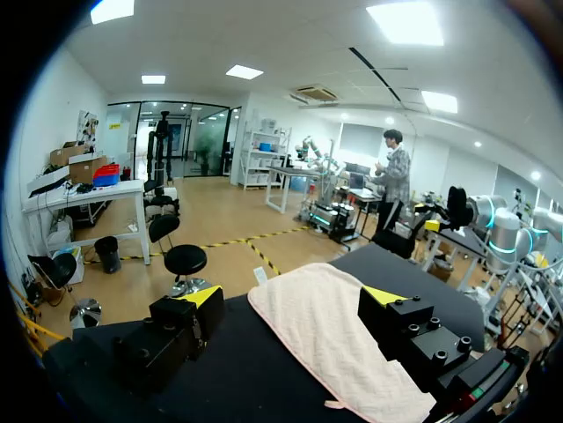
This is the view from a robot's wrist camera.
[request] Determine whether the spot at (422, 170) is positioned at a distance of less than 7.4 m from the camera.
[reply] yes
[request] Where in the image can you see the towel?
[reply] (325, 330)
